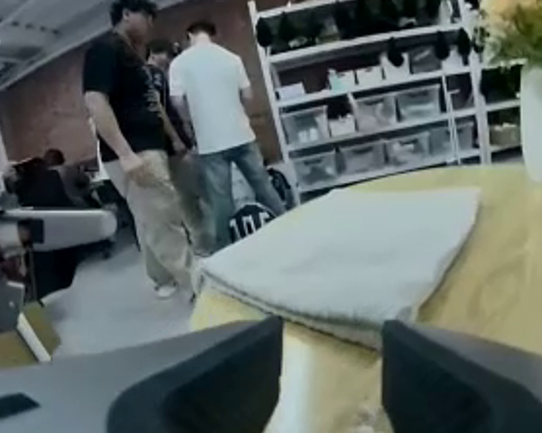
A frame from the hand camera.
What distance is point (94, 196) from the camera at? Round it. 325 cm from the camera.
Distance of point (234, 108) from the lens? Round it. 185 cm from the camera.
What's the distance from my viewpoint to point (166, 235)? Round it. Point (166, 235) sits about 164 cm away.
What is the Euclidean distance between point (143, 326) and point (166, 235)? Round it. Just about 69 cm.
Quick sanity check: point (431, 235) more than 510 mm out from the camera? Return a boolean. false
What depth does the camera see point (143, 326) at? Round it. Depth: 186 cm.
